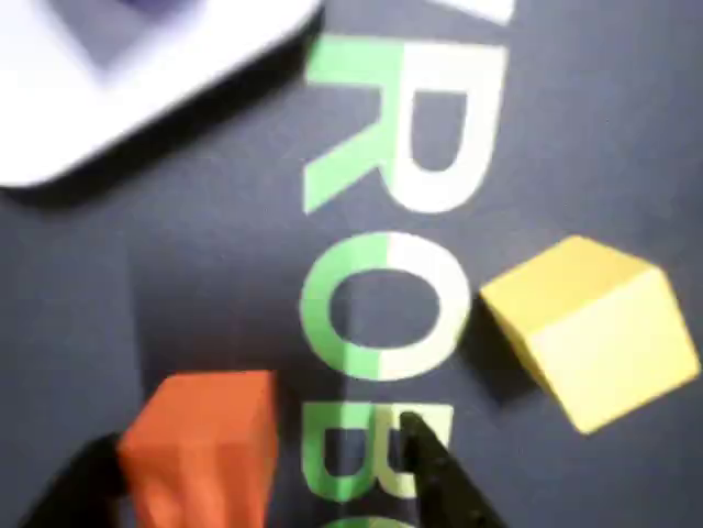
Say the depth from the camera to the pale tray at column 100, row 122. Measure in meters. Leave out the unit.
0.073

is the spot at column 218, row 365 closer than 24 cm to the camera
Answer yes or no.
yes

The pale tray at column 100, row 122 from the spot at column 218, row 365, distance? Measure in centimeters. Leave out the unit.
6.3

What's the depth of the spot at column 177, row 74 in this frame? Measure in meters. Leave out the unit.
0.070

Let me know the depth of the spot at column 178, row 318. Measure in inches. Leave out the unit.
3.9

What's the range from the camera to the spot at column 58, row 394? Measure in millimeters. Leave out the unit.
106

